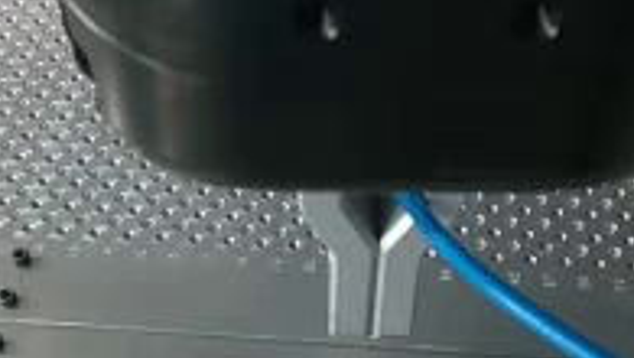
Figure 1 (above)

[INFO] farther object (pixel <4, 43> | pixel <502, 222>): Pixel <4, 43>.
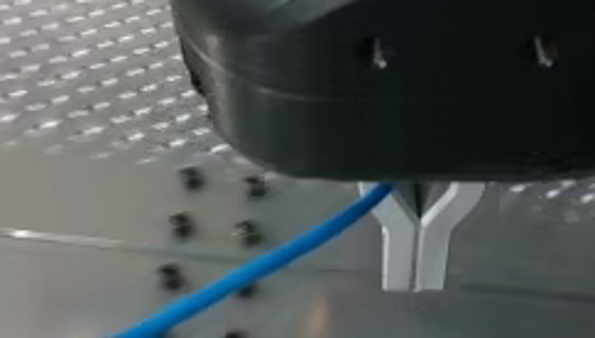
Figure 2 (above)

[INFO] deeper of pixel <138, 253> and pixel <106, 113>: Pixel <106, 113>.
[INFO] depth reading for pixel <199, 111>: 401 mm.
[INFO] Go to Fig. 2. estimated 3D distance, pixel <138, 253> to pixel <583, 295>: 205 mm.
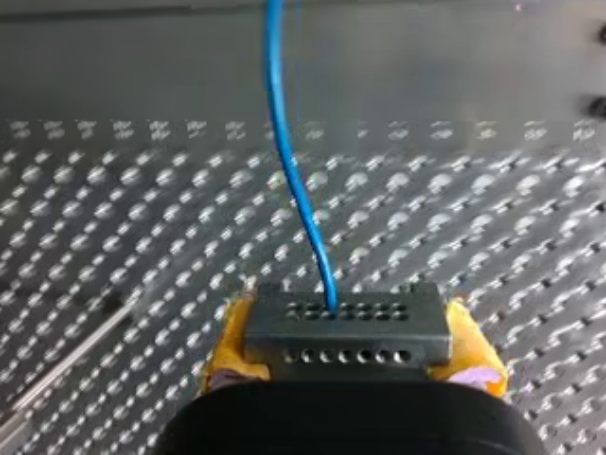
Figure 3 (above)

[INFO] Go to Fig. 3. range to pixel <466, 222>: 271 mm.
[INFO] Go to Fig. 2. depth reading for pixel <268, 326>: 304 mm.
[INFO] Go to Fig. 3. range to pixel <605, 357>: 278 mm.
